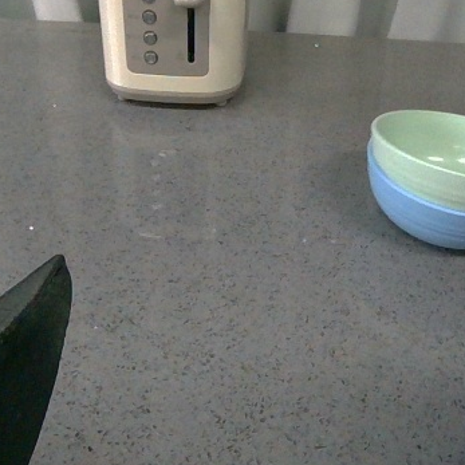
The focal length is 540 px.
Question: Left of the end effector or right of it, where's the blue bowl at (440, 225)?
Answer: Right.

Question: find the forward offset of the blue bowl from the fingertips along the gripper's axis
Answer: About 0.214 m.

